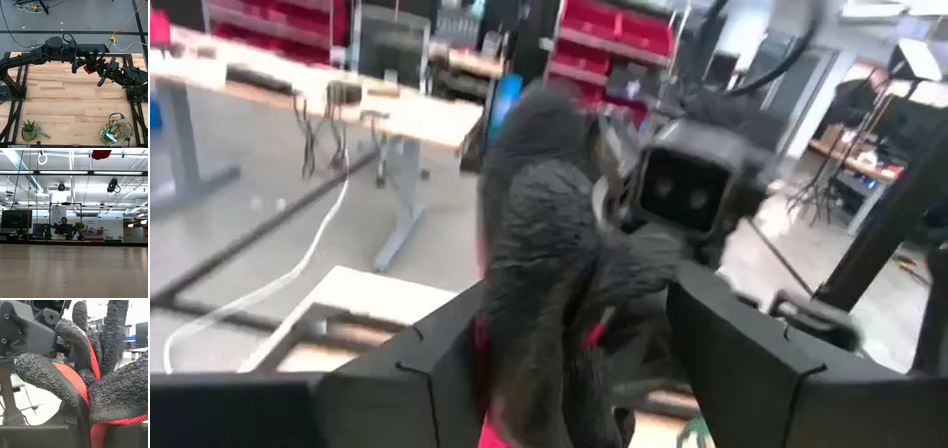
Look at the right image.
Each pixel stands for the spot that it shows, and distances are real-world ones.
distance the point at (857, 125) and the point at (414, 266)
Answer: 5.17 m
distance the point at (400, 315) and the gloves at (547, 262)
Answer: 0.67 m
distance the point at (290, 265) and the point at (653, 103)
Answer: 3.21 m
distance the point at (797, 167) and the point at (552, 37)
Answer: 3.59 m
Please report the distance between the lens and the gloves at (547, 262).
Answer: 0.09 m
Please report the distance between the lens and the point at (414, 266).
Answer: 2.21 m
